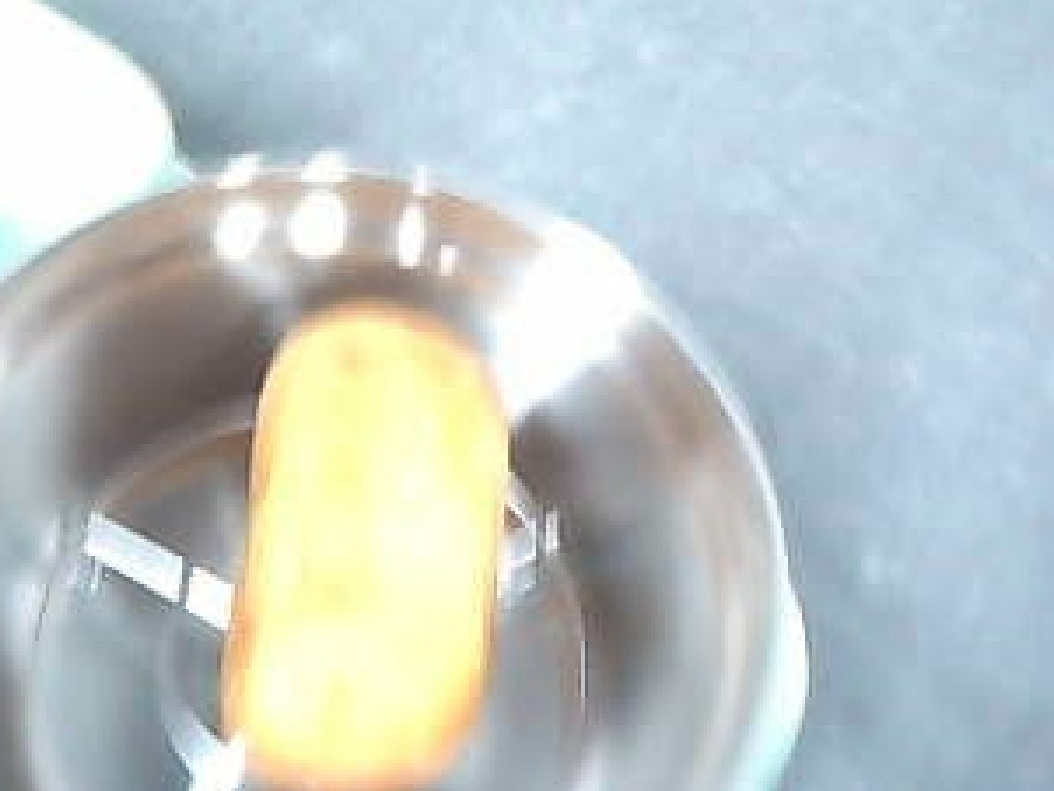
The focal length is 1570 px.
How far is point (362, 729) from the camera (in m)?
0.264
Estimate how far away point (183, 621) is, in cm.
31.1
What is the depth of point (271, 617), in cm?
26.4
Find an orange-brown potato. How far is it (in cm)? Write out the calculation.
Position in the image: (351, 684)
Edges: (251, 540), (494, 573)
Size in the image = √((494 - 251)² + (573 - 540)²) = 245 px
Physical size ≈ 4.2 cm
Distance from the camera = focal length · physical size / size in the image = 1570 · 4.2 / 245 = 26.9 cm
